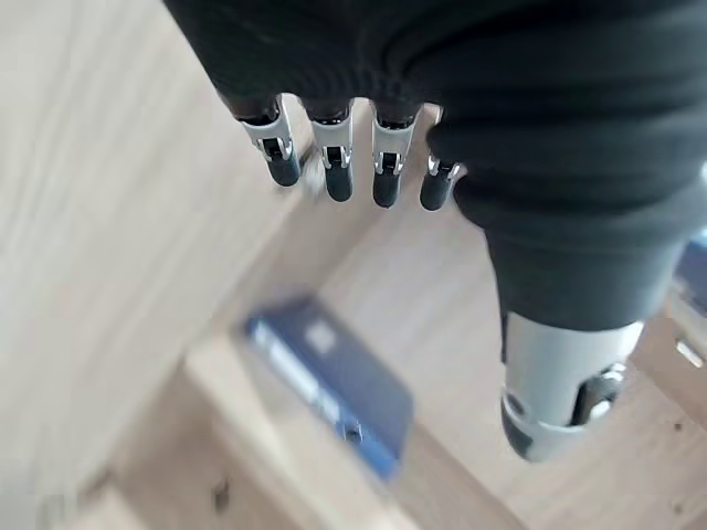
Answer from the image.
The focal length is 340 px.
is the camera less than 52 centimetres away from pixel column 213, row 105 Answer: yes
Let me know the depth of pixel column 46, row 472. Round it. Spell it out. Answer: thirty-eight centimetres
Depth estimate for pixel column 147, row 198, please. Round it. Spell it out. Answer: twenty-five centimetres
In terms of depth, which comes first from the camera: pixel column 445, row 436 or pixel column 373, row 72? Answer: pixel column 373, row 72
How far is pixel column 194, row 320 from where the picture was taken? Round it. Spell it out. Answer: thirty-seven centimetres
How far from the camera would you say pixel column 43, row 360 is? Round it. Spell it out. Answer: twenty-nine centimetres
